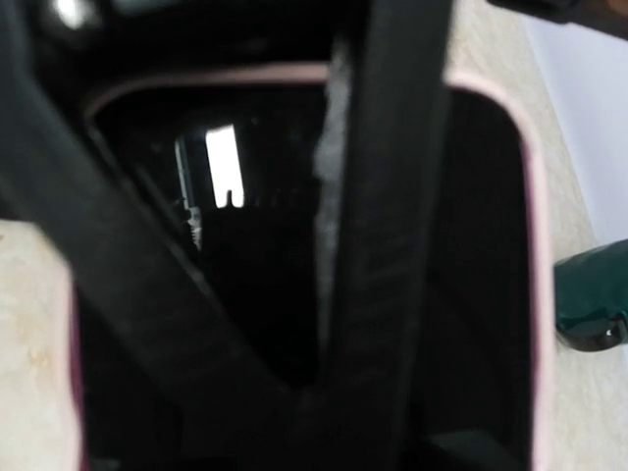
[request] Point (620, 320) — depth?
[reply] Approximately 34.3 cm.
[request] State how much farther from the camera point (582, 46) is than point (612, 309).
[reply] Approximately 17.2 cm.
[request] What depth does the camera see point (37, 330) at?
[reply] Approximately 19.2 cm.
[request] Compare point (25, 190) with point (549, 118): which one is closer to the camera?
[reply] Point (25, 190).
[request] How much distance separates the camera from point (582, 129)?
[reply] Approximately 53.0 cm.
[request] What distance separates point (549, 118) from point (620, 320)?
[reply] Approximately 25.7 cm.
